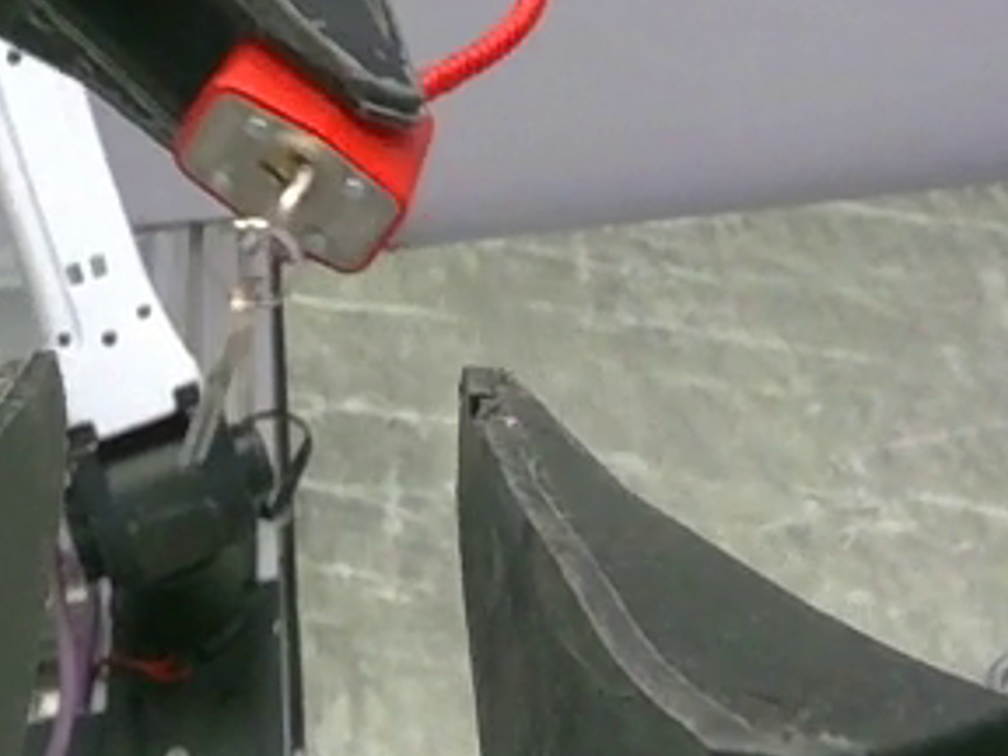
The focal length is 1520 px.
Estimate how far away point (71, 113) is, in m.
0.618
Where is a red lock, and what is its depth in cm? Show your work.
Location: (267, 134)
Endpoints: (190, 113), (409, 206)
Apparent size = √((409 − 190)² + (206 − 113)²) = 238 px
Real size ≈ 3.4 cm
Distance from the camera = focal length × real size / apparent size = 1520 × 3.4 / 238 = 21.7 cm
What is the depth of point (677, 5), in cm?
87.1
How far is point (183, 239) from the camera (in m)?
0.948
